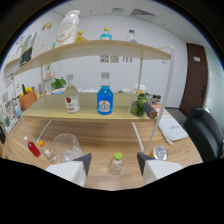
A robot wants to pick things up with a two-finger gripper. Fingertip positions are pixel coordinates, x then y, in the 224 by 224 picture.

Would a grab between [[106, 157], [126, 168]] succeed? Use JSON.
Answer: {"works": true}

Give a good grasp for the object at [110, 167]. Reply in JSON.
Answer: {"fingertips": [[109, 157], [124, 166]]}

